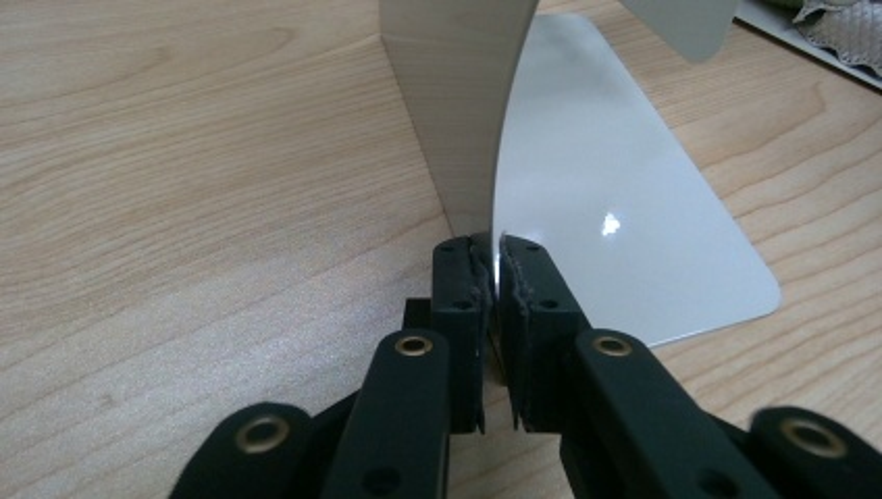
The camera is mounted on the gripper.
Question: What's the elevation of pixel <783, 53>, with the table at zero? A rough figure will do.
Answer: approximately 0 inches

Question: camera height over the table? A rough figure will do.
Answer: approximately 4 inches

